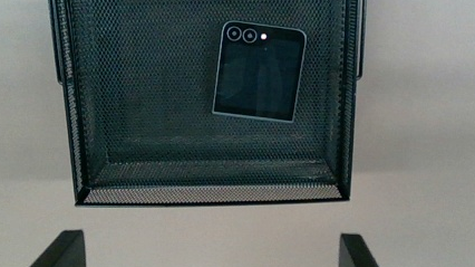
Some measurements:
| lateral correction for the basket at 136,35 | Left: 11.0 cm |
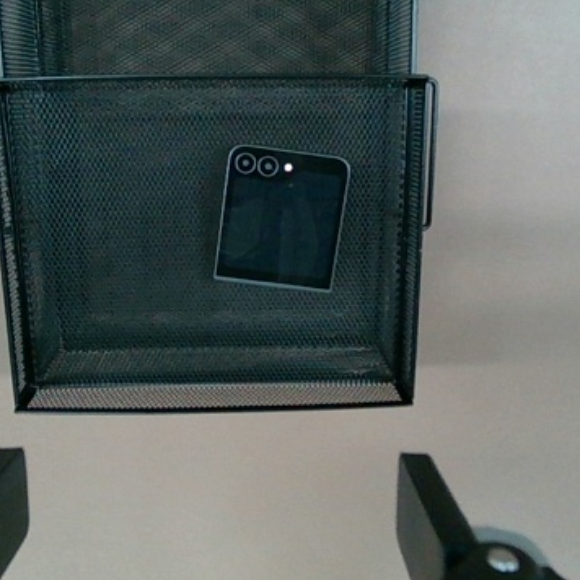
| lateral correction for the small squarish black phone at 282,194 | Right: 2.6 cm |
